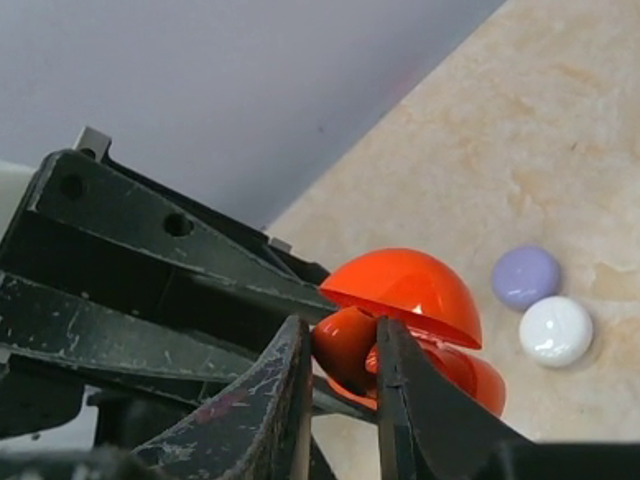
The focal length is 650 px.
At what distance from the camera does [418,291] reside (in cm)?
14.9

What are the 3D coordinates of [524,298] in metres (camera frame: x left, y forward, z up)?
(-0.145, 0.450, -0.042)

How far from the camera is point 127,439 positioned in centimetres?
40.8

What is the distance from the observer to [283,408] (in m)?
0.10

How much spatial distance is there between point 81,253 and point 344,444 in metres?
0.34

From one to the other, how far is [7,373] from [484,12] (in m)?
0.66

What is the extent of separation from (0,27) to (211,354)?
0.49 m

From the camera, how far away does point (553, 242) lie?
48.0 cm

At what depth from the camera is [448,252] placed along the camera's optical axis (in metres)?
0.54

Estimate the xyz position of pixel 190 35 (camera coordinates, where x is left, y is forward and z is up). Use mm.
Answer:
(124, 631, 197)

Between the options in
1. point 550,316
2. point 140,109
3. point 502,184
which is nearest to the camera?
point 550,316

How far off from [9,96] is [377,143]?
347 millimetres

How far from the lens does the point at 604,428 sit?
0.39 m

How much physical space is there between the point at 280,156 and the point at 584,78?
1.122 feet

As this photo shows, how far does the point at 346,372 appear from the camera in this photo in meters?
0.14

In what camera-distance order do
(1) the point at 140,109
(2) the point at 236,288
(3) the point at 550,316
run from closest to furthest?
(2) the point at 236,288
(3) the point at 550,316
(1) the point at 140,109

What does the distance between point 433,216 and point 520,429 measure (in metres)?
0.21

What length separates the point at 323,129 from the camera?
0.75 m

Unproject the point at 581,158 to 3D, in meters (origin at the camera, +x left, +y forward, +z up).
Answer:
(-0.211, 0.506, 0.066)

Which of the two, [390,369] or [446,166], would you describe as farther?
[446,166]

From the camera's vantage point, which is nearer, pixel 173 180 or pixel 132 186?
pixel 132 186

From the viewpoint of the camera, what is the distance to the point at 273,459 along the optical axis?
7.2 centimetres

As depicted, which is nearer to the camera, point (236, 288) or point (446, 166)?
point (236, 288)
